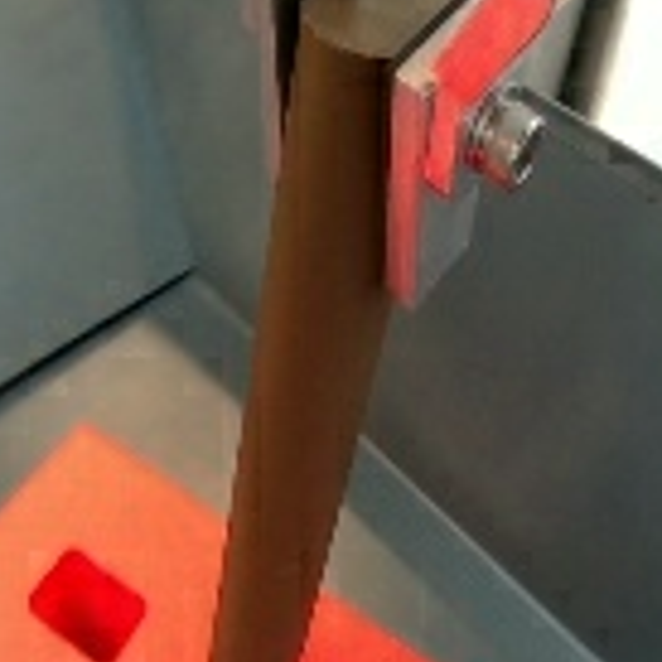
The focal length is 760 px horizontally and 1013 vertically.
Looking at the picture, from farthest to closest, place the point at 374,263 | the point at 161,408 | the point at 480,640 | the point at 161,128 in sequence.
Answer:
1. the point at 161,128
2. the point at 161,408
3. the point at 480,640
4. the point at 374,263

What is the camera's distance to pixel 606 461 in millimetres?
318

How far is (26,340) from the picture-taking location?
14.81 inches

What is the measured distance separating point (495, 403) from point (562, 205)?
74 millimetres

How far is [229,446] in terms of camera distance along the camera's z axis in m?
0.372

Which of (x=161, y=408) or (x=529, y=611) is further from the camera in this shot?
(x=161, y=408)

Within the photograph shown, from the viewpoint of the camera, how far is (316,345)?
0.150 meters

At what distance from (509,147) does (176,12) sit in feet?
1.143

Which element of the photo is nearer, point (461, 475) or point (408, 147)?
point (408, 147)

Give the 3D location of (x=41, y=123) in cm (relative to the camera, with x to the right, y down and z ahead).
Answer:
(-15.3, -8.2, 39.8)

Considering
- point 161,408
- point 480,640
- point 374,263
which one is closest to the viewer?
point 374,263

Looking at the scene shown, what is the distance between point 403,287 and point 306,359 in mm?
24

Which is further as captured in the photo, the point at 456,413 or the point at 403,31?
the point at 456,413

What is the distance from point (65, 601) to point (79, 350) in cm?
14.7

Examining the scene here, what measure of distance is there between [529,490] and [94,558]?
7.45 inches

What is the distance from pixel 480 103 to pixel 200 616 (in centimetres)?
18.5

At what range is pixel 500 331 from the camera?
0.339 meters

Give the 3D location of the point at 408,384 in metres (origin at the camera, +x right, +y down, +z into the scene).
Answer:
(0.038, 0.020, 0.370)

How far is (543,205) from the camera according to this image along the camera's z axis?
0.321m

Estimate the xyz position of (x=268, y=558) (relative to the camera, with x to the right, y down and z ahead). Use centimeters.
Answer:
(-1.5, 4.2, 18.3)

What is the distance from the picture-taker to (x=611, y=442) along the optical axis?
0.316 meters

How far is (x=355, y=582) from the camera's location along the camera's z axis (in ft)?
1.101

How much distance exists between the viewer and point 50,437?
35.7 centimetres
